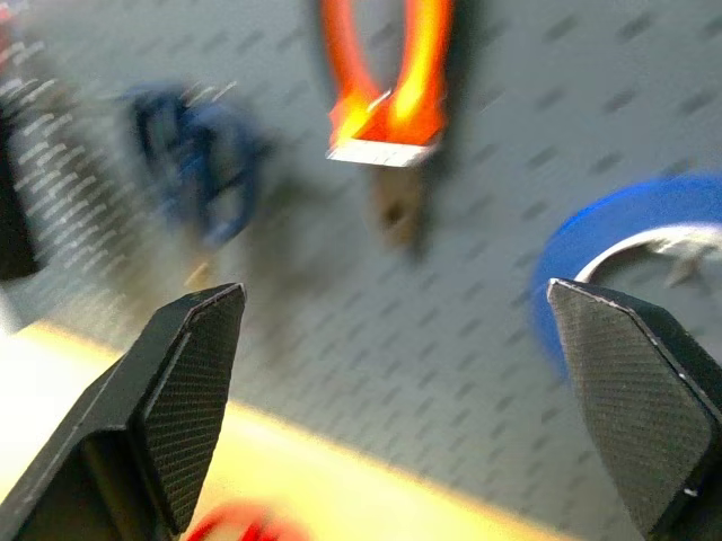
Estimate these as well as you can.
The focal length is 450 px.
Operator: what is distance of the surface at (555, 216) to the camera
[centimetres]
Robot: Roughly 20.3 centimetres from the viewpoint.
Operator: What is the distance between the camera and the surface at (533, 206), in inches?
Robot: Looks like 8.1 inches.
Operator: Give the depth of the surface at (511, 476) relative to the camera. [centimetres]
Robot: Maybe 31.4 centimetres.
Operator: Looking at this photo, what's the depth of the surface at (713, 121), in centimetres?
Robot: I'd estimate 16.3 centimetres.
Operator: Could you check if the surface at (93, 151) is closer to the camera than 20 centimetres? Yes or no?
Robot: No.
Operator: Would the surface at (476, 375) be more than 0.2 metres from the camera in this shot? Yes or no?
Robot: Yes.
